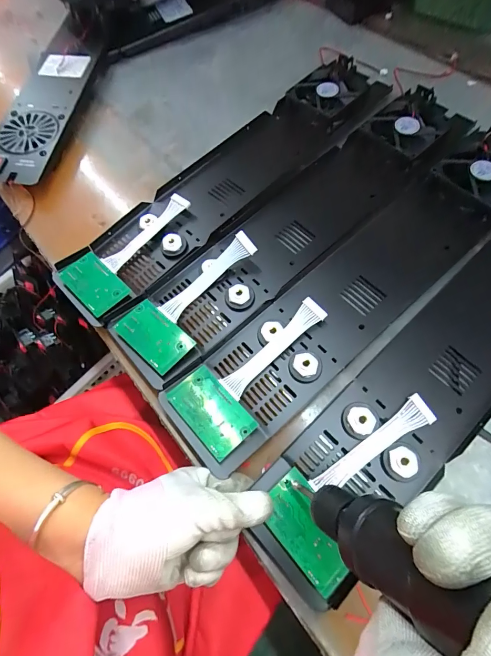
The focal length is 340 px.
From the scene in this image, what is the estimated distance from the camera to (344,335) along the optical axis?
324 mm

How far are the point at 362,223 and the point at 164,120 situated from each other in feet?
1.12

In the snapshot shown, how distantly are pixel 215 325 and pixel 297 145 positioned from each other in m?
0.25

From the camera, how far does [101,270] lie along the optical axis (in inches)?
14.54

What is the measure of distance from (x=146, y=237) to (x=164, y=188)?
7.9 centimetres

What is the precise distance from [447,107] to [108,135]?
0.48 metres

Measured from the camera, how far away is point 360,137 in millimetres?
408

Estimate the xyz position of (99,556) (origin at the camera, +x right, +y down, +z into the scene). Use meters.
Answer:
(-0.089, 0.139, 0.205)

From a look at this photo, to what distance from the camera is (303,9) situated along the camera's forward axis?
0.54m

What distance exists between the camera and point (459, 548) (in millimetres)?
107

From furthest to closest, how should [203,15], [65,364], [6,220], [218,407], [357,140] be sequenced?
[6,220] > [65,364] > [203,15] > [357,140] > [218,407]

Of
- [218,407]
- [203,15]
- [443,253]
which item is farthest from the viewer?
[203,15]

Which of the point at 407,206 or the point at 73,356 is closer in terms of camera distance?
the point at 407,206

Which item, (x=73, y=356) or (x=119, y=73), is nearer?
(x=119, y=73)

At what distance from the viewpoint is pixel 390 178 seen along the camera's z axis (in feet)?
1.27

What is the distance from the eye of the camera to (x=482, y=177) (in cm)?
35.7

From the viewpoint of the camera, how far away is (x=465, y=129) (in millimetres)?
399

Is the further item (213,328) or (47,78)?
(47,78)

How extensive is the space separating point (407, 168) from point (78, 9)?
2.065ft

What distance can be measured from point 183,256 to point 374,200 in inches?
8.83

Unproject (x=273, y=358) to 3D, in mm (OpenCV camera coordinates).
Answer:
(26, 29, 317)

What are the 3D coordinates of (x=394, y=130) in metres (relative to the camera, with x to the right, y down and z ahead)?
(0.174, -0.231, 0.393)

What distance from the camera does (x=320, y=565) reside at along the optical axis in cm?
24.1
